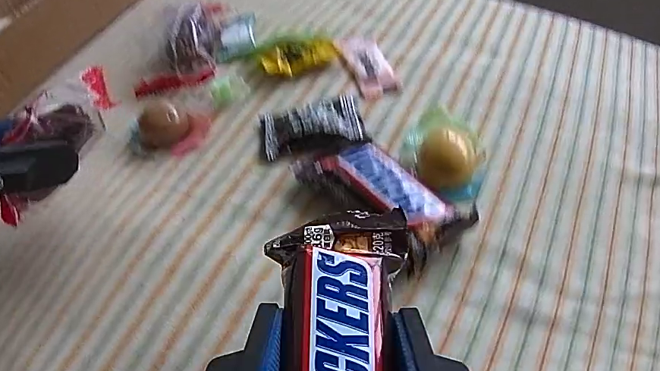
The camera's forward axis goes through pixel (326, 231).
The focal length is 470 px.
Relative to the camera, where is the yellow round candy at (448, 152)? Axes are x right, y down, z forward; units are cm. (4.9, -2.1, 19.4)
What is the position of the pink packet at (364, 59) expressed in the camera frame? Axes: x right, y down, z forward. Answer in cm. (1.8, -8.0, 25.4)
